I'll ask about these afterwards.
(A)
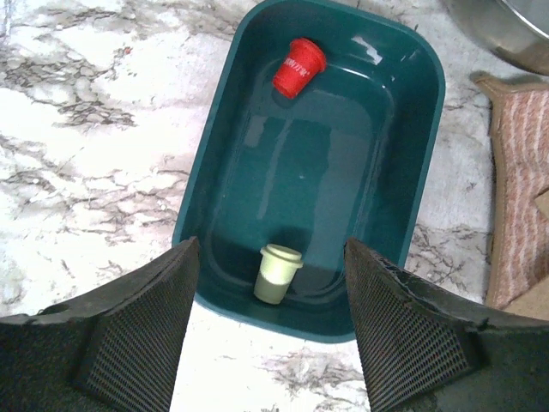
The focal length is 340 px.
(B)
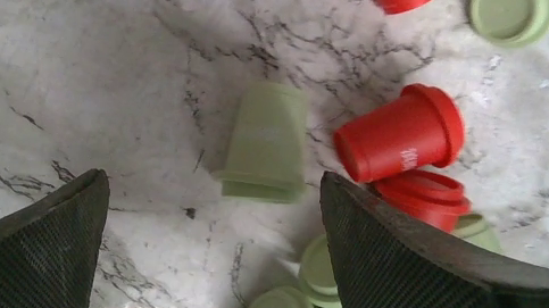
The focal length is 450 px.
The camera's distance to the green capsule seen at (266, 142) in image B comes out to sixteen centimetres.
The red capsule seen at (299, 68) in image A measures three centimetres across.
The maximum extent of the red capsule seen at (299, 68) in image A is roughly five centimetres.
